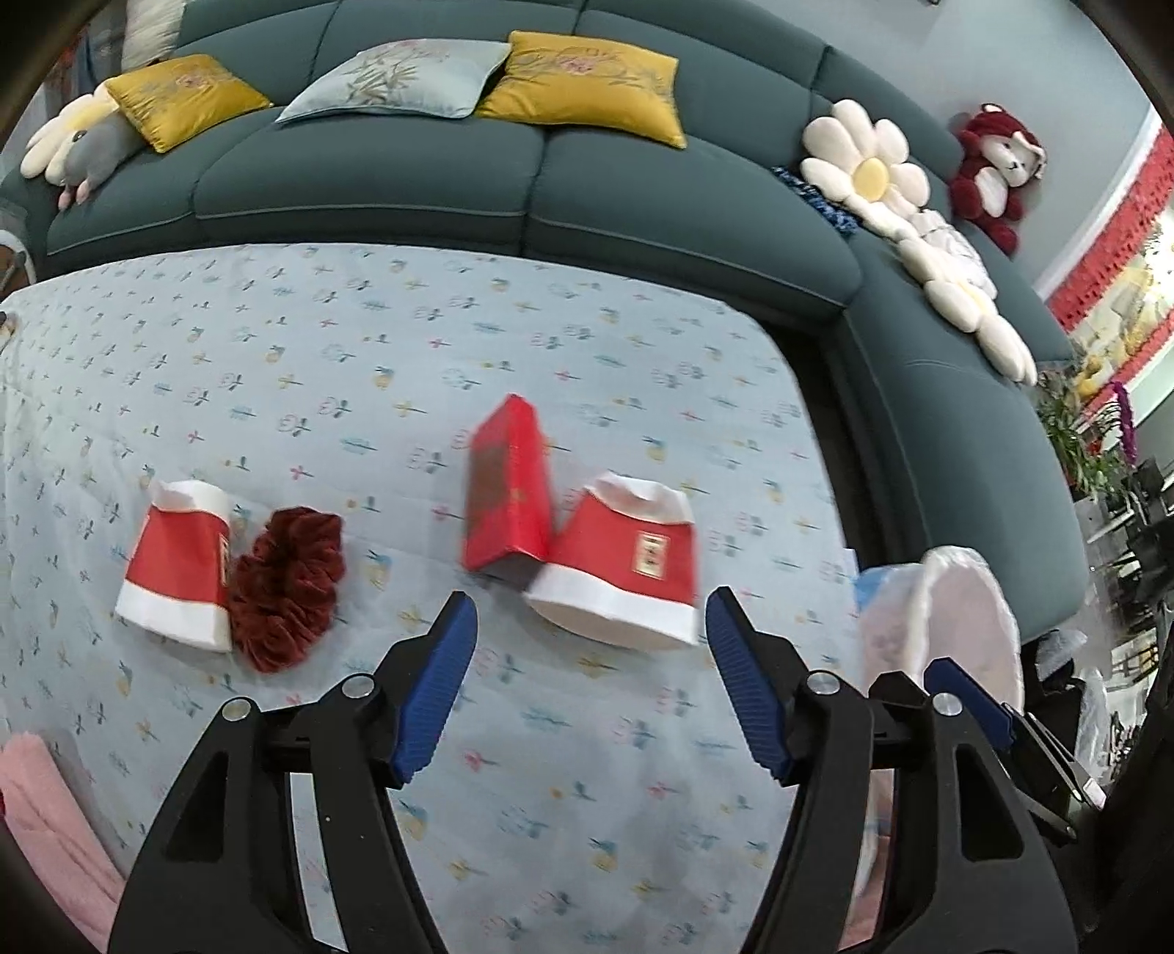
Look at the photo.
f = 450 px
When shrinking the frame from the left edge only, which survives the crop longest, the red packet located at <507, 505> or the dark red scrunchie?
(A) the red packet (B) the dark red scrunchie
A
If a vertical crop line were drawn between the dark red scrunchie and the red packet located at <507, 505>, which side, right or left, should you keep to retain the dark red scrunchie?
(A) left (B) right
A
